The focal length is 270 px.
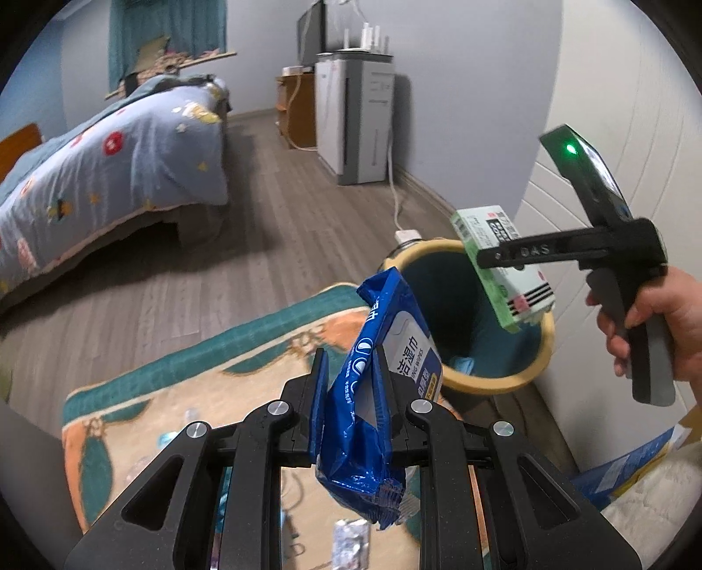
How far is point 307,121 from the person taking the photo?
1.382m

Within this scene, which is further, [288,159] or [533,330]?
[288,159]

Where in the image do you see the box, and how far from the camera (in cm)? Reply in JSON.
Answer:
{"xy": [517, 283], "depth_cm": 22.5}

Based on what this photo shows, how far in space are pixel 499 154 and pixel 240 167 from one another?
1.286 m

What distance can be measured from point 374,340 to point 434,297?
1.232 ft

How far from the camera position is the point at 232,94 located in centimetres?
223.0

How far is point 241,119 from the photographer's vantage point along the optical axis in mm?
2453

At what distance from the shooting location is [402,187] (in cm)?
111.9

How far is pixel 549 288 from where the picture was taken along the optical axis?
225mm

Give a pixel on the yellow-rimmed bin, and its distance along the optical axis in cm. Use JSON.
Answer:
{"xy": [496, 382], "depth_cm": 24.9}

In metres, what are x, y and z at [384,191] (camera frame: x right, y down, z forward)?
(0.140, -0.420, 1.096)

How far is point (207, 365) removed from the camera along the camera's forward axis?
0.899 ft

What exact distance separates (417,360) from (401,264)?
0.785ft

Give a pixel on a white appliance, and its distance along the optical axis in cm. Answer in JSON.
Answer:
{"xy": [356, 123], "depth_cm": 93.5}

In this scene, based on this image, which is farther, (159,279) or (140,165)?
(159,279)

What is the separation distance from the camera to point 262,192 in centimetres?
107.2

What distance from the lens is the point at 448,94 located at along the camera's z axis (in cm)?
68.2

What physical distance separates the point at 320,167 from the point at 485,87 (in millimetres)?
916

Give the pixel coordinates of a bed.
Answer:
[109, 176]

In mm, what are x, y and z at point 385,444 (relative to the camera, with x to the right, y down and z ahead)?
(9, 43, 66)

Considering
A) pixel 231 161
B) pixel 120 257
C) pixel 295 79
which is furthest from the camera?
pixel 231 161

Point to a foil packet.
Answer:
[351,544]
